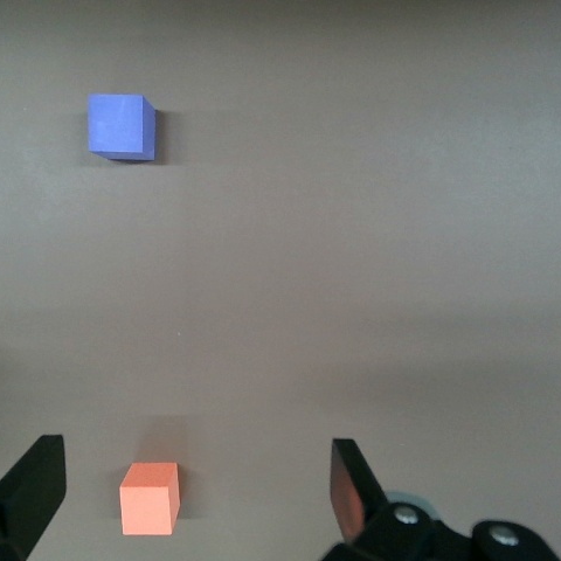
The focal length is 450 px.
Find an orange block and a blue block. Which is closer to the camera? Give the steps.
Orange block: pixel (150, 487), depth ≈ 54.3 cm
Blue block: pixel (120, 117), depth ≈ 48.3 cm
Compare the depths: 48.3 < 54.3
Closer: blue block
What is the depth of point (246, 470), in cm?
59.5
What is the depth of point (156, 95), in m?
0.537
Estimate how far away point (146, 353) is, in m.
0.579
